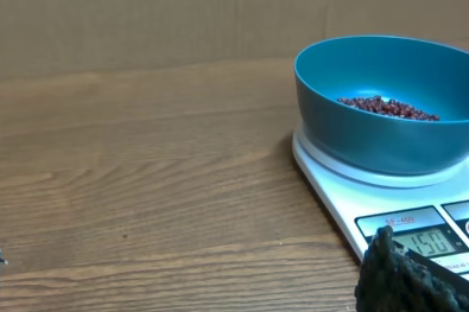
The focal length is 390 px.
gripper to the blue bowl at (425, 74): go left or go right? right
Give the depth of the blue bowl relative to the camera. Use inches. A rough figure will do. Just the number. 15
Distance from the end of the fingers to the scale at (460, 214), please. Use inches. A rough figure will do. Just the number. 11
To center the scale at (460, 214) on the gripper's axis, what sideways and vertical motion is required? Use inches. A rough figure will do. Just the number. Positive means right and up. 8, -5
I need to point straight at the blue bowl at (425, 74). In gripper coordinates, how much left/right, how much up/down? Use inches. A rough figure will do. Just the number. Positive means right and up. 9, -2
